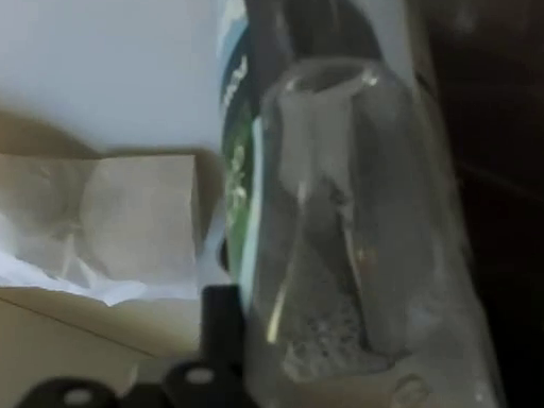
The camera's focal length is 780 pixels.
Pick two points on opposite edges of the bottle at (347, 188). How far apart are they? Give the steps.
Real size ≈ 4.8 cm
Edges: (225, 211), (453, 169)
Apparent size = √((453 - 225)² + (211 - 169)²) = 232 px
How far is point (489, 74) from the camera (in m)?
0.481
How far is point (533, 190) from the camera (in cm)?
54.1
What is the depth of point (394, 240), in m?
0.151
